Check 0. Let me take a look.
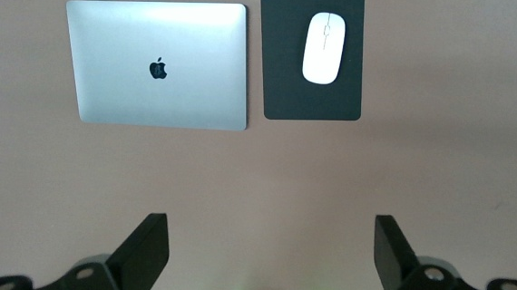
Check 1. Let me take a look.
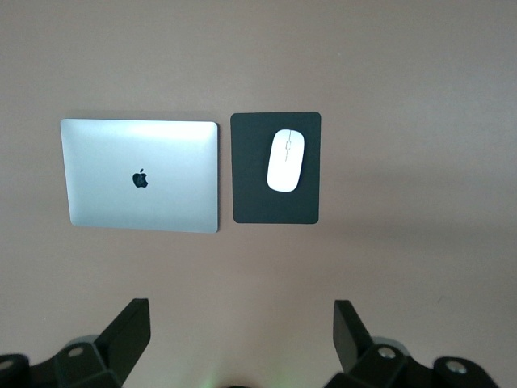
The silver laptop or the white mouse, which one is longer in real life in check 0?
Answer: silver laptop
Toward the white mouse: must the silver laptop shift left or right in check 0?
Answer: right
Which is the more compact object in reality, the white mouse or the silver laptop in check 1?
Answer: white mouse
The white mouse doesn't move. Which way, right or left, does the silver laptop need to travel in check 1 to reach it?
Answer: right
